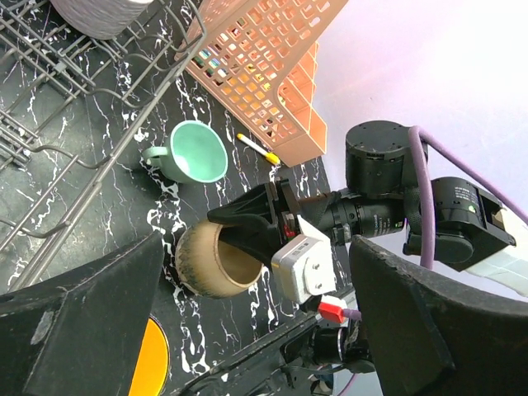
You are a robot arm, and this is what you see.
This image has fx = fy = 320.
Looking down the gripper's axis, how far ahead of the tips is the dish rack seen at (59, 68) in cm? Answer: 25.8
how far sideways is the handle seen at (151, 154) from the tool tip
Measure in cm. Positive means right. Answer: -12.4
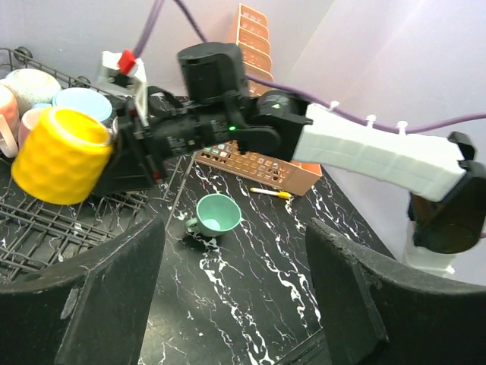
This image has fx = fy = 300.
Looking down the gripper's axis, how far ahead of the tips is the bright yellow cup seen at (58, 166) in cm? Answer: 13.5
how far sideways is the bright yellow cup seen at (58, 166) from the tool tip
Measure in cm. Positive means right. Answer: -19.1
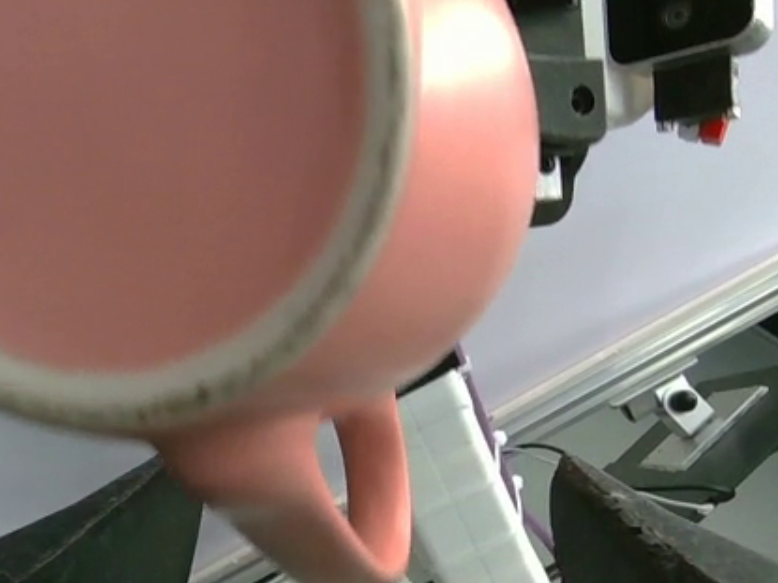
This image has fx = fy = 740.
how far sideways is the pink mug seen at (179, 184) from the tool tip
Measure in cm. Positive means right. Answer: -1.4
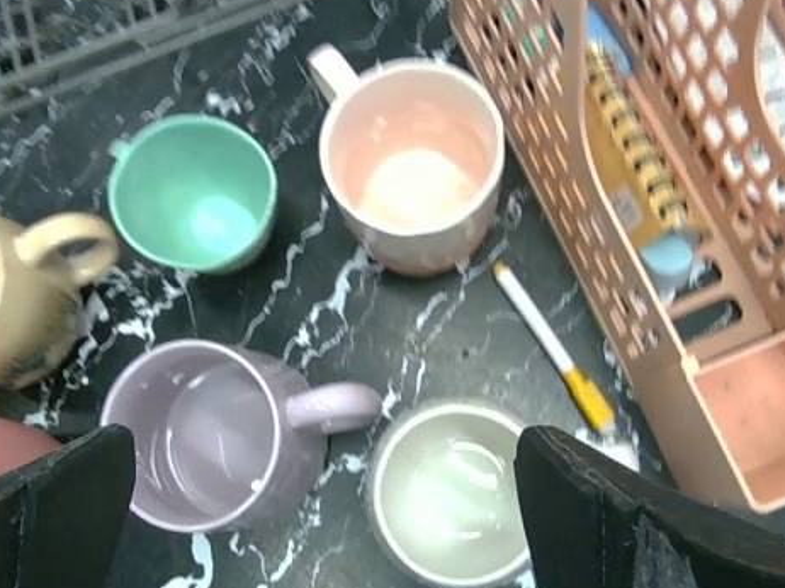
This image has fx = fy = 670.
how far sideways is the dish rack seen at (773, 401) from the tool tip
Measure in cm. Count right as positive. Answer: 23.2
